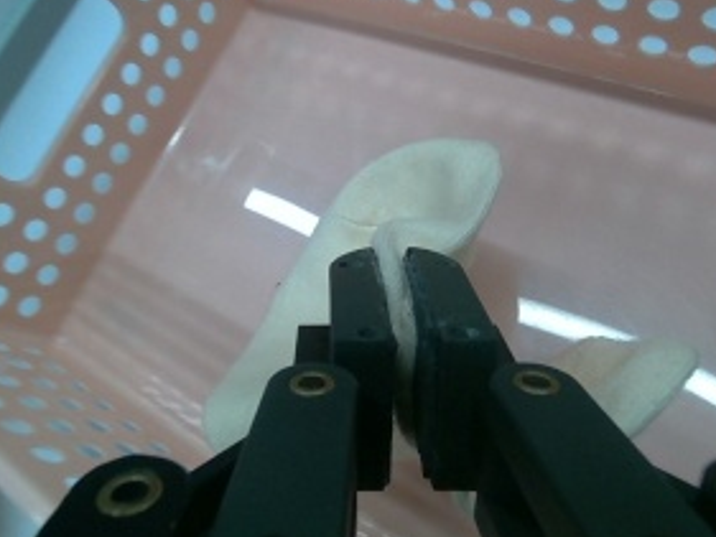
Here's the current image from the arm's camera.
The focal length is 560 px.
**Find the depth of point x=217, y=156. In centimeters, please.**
24.8 centimeters

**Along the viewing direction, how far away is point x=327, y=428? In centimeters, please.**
6.5 centimeters

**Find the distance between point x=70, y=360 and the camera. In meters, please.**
0.234 meters

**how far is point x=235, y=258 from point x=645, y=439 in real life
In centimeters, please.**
16.1 centimeters

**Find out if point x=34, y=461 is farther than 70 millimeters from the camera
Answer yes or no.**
yes

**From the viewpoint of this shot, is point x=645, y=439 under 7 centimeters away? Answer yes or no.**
no

